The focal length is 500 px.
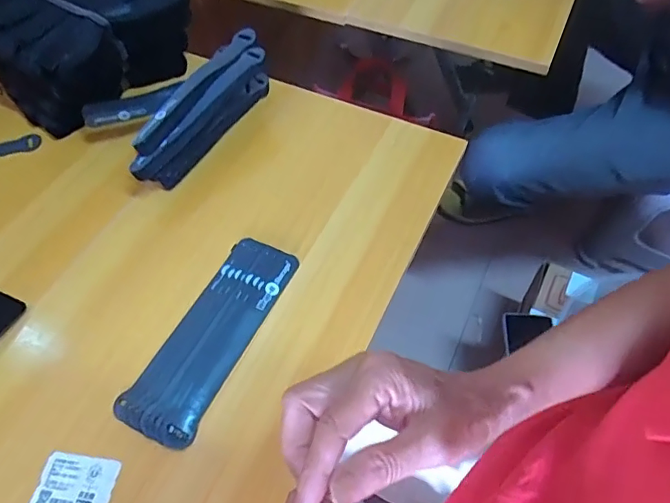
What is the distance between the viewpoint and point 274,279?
1.563 ft

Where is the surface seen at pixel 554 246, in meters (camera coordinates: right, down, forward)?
(0.469, -0.012, 1.060)

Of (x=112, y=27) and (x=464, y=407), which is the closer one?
(x=464, y=407)

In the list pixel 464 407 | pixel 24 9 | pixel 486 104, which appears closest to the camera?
pixel 464 407

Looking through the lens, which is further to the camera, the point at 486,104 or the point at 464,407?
the point at 486,104

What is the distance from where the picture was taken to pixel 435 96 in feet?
4.154

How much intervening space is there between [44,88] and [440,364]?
77.4 cm

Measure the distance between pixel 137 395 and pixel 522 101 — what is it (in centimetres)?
106.4

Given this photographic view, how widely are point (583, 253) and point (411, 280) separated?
37.7 centimetres

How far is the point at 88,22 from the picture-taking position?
21.94 inches

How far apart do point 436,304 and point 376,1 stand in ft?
1.883

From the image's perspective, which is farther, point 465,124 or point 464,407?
point 465,124

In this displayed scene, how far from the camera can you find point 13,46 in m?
0.528

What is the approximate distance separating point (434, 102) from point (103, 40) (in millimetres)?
897

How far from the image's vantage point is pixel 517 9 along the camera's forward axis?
82.1 centimetres

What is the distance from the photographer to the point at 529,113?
1.200 m

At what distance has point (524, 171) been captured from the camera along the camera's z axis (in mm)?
710

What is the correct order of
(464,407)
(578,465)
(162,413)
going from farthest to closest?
(162,413), (578,465), (464,407)

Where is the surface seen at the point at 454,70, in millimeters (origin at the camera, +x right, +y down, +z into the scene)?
(280, -423, 1162)

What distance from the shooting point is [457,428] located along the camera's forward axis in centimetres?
24.7

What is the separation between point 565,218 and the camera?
98.4 cm

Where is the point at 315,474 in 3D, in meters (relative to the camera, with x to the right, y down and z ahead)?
(-0.009, 0.105, 0.234)

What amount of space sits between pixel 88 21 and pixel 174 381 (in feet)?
1.369
